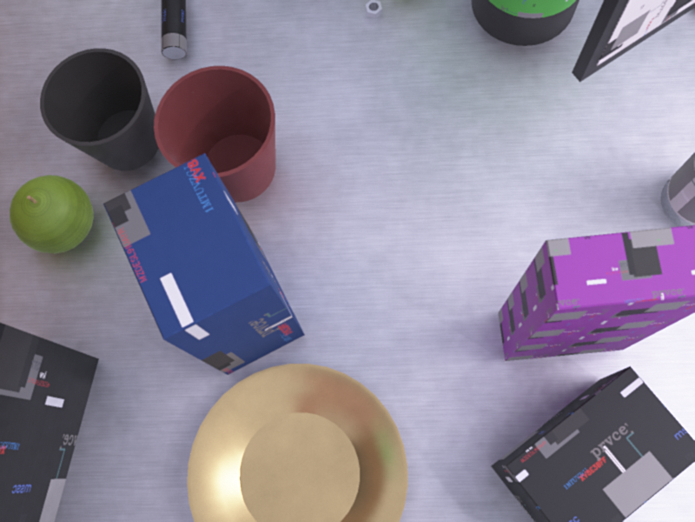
- How far is the box seen at (599,293) from me, looking through this camera?
- The camera is 37.1 centimeters from the box seen at (599,293).
- Check whether the distance from the camera to the spot at (505,123) is below 25 centimeters.
- no
- Check whether the distance from the camera to the spot at (77,83) is below 84 centimeters.
- yes
- How far from the camera would you say the cup seen at (101,108) is?
- About 60.8 centimeters from the camera.
